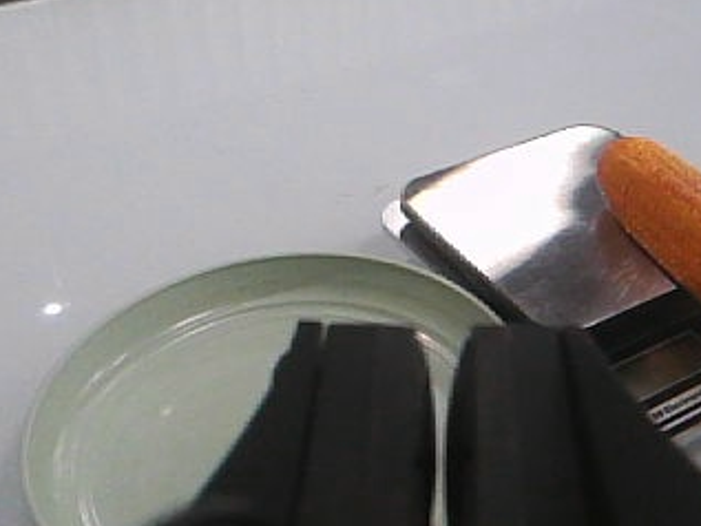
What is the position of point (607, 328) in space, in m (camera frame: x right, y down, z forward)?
(0.108, 0.028, 0.456)

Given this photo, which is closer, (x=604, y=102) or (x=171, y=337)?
(x=171, y=337)

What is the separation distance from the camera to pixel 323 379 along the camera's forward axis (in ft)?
0.340

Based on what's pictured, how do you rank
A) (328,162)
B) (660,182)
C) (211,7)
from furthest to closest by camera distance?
(211,7) > (328,162) > (660,182)

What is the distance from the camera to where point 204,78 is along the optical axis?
74.1 centimetres

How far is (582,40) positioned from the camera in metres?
0.763

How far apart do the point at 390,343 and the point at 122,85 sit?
2.178 feet

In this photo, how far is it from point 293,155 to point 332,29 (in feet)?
0.614

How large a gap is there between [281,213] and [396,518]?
51.8 centimetres

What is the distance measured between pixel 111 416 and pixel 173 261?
0.409 feet

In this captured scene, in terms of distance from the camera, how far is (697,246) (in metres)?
0.448

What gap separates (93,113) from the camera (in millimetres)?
707

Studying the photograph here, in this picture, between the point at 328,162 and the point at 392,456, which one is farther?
the point at 328,162

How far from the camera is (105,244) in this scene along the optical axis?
0.586m

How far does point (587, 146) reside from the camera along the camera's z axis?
0.569 metres

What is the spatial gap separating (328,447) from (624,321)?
0.386 m

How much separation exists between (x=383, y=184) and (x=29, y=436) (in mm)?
257

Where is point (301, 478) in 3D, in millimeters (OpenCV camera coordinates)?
(-4, 17, 90)

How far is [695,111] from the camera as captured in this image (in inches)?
26.45

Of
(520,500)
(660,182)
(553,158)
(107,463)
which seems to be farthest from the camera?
(553,158)

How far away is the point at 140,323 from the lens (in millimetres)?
492

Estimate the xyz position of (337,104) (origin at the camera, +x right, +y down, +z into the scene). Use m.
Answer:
(-0.009, -0.103, 0.702)

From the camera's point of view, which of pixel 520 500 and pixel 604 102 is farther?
pixel 604 102
